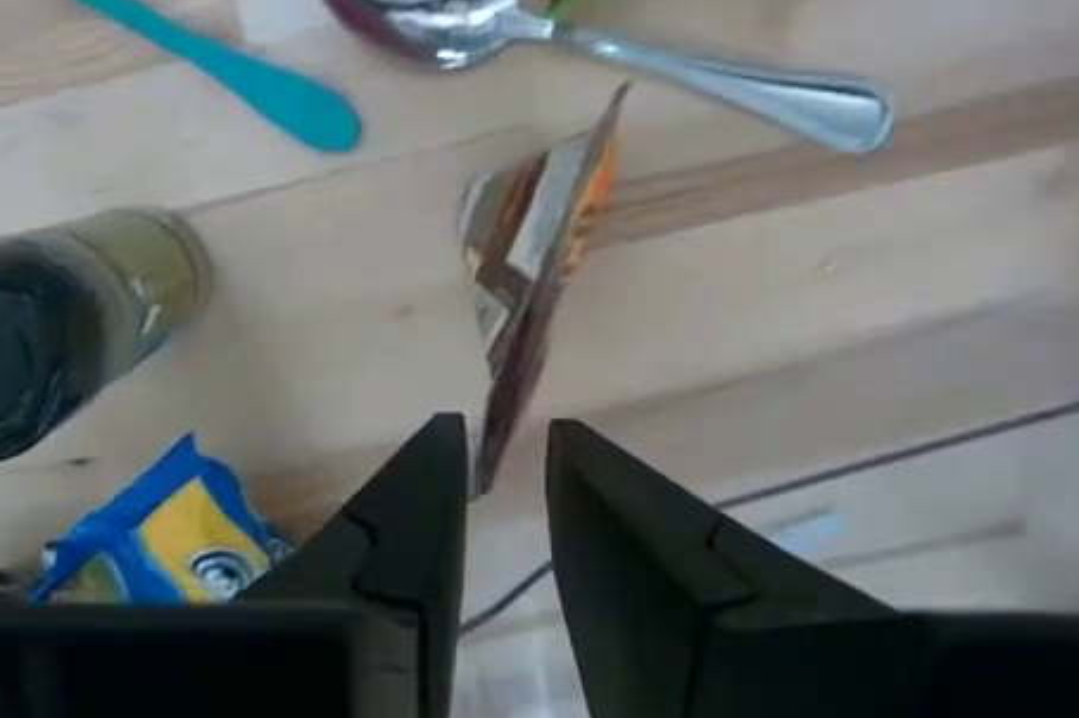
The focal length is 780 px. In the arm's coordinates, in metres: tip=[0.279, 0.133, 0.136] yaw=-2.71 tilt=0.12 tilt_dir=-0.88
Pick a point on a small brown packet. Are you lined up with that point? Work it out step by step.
Small brown packet: pixel (535, 203)
Going straight down, the gripper lands at: (492, 303)
Gap right in the image ≈ 0.012 m
Gap up in the image ≈ 0.025 m
Image right, in the arm's axes = (cos(yaw), sin(yaw)) = (cos(-2.71), sin(-2.71)) = (-0.908, -0.418)
Image up, in the arm's axes = (-sin(yaw), cos(yaw)) = (0.418, -0.908)
Move = gap right × image right + gap up × image up = 0.012 × (-0.908, -0.418) + 0.025 × (0.418, -0.908) = (0.000, -0.028) m
Goal = tip + move = (0.279, 0.133) + (0.000, -0.028) = (0.279, 0.105) m
Length of the move = √(0.000² + (-0.028)²) = 0.028 m
Lined up (within 0.02 m)? 0.028 ≥ 0.02, so no
